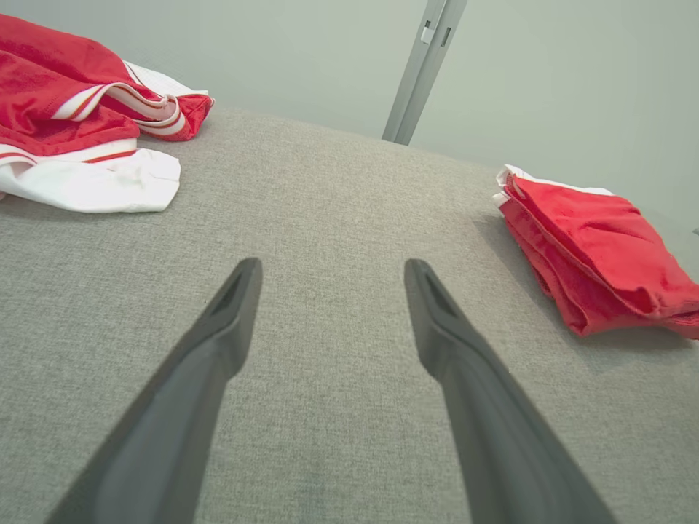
How much farther from the viewer is point (674, 80) than point (159, 416)? In centimetres, please.

From the camera, point (674, 80) is more distant than point (159, 416) by 73.8cm.

Could you estimate how far point (35, 110) is from the camera? In centimetres, please.

The scene depth at point (35, 110) is 22.1cm.

Depth of point (366, 383) from the viewer? In centimetres, please.

Point (366, 383) appears at a camera distance of 19.4cm.

What's the camera depth reading for point (451, 109)? In centimetres, please.

The camera's distance to point (451, 109) comes out to 80.0cm.

How far back from the lens is point (392, 337)? In centimetres, please.

Along the camera's viewing axis, point (392, 337) is 21.7cm out.

